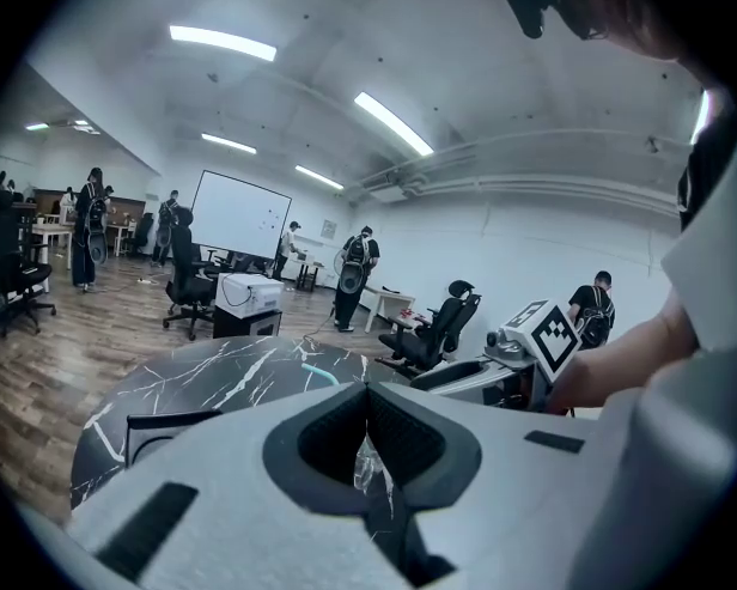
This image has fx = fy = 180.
Can you tell how far the surface at (223, 177) is from the camera?
A. 0.46 m
B. 0.25 m
C. 1.59 m
D. 0.86 m
C
Could you check which is nearer to the camera, the surface at (449, 305) or the surface at (437, 266)?
A. the surface at (437, 266)
B. the surface at (449, 305)
B
Looking at this photo, is the surface at (412, 257) farther from the camera than the surface at (224, 353)?
A. Yes
B. No
A
Give me the range from the camera to the surface at (352, 135).
A. 2.86 m
B. 0.29 m
C. 0.62 m
D. 1.33 m
A
Let me know whether the surface at (498, 314) is farther from the camera than 1 m.
A. Yes
B. No
A
How long would a straight line from the surface at (224, 353) to the surface at (437, 266) be?
A. 3.40 m
B. 7.48 m
A
